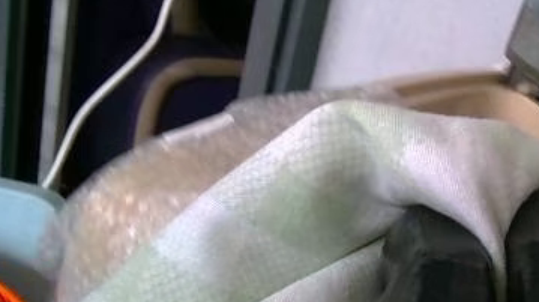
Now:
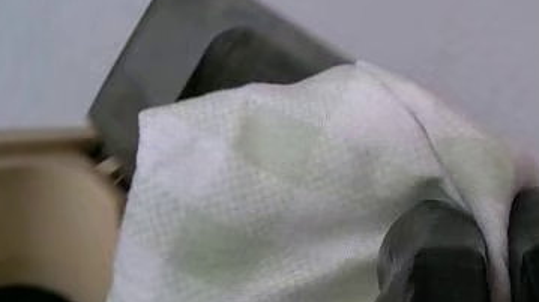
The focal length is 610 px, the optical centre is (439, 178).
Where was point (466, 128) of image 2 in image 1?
moved
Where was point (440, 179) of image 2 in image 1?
moved
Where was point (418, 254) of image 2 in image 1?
on the gripper
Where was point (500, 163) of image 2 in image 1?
moved
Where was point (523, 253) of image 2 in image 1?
on the gripper
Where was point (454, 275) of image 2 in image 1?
on the gripper
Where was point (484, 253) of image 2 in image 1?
on the gripper
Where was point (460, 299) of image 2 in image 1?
on the gripper
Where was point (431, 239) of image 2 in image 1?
on the gripper
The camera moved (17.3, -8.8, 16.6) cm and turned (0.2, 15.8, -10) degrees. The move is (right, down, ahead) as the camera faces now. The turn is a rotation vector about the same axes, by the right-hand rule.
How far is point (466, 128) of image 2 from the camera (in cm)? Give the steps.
Same point in image 1: it moved, so can't triangulate
Depth by eye ≈ 9.2 cm
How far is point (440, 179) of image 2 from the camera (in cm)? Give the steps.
Same point in image 1: it moved, so can't triangulate
Depth by eye ≈ 8.9 cm
